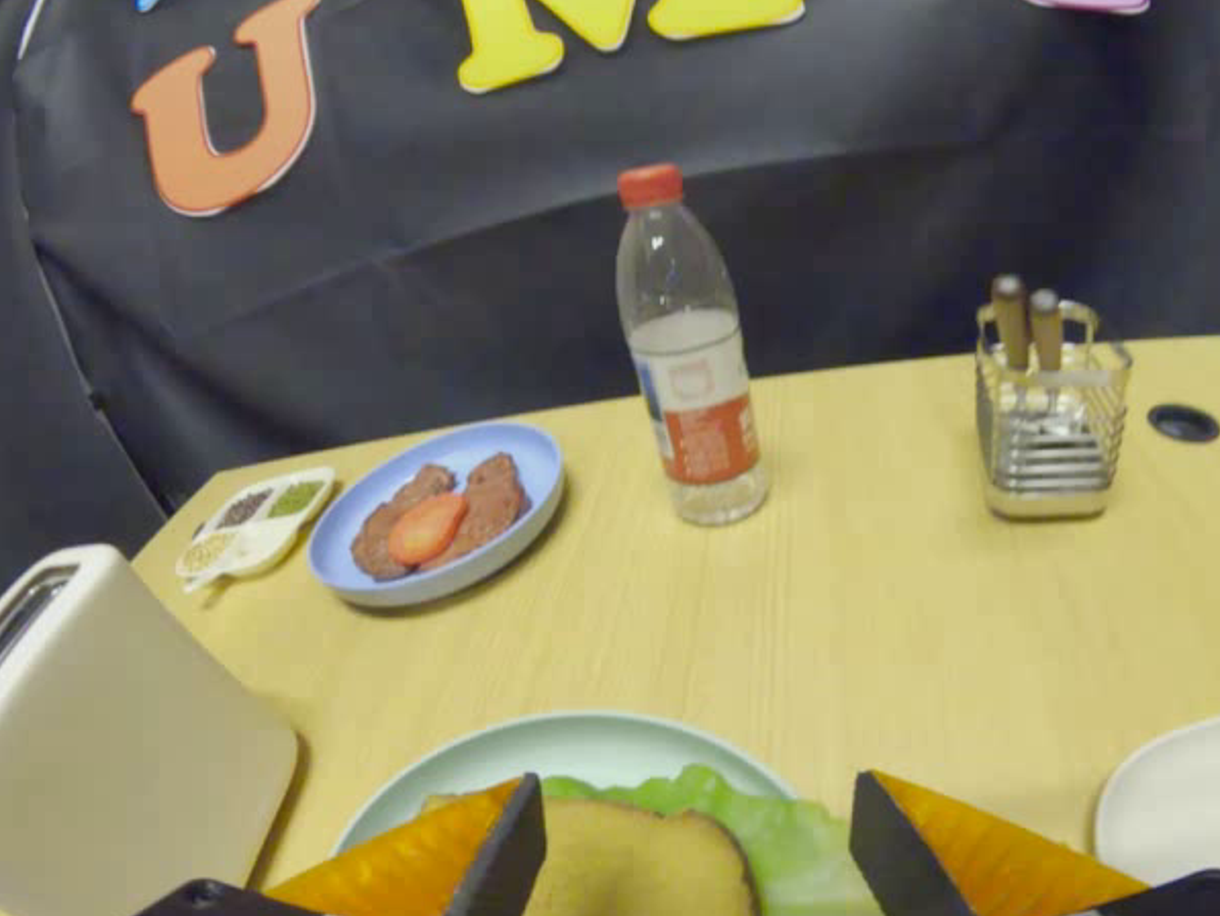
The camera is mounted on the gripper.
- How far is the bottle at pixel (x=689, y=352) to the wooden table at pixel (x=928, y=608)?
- around 7.7 inches
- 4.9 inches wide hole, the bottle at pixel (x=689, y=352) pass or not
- yes
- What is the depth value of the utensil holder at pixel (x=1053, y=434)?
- around 12.9 inches
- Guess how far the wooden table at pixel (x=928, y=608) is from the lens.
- around 12.4 inches
